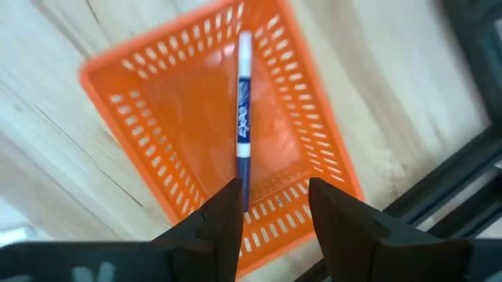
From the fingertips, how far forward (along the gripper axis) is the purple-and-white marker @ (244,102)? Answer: Estimated 8.5 cm.
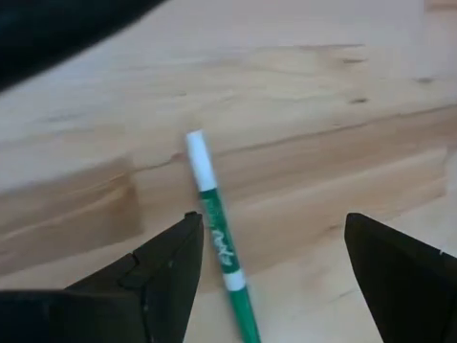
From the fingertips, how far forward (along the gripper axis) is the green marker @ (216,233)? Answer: Estimated 5.0 cm.
